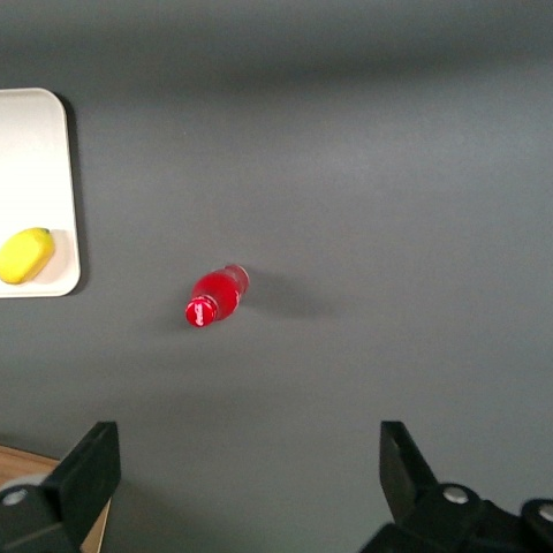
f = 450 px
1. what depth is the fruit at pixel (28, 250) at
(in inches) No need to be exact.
In camera coordinates, the fruit at pixel (28, 250) has a depth of 22 in.
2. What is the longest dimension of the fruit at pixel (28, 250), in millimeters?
Measured end to end, the fruit at pixel (28, 250) is approximately 83 mm.
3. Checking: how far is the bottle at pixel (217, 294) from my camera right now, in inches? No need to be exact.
The estimated depth of the bottle at pixel (217, 294) from the camera is 17 in.
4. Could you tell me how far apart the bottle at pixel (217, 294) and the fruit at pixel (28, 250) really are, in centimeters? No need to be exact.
The vector from the bottle at pixel (217, 294) to the fruit at pixel (28, 250) has a length of 27 cm.
